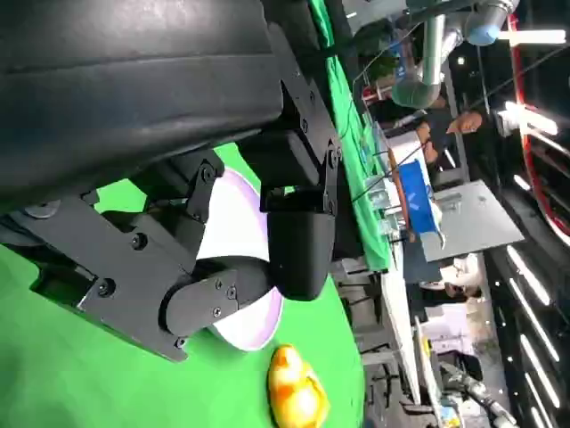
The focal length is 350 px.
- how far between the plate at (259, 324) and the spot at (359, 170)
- approximately 73 cm
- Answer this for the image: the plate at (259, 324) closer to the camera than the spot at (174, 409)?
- nope
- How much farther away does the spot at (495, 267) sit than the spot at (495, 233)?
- approximately 343 cm
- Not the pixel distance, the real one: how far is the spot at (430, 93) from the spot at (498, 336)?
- approximately 444 cm
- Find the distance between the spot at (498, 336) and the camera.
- approximately 472 cm
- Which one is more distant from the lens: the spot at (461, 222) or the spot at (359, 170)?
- the spot at (461, 222)
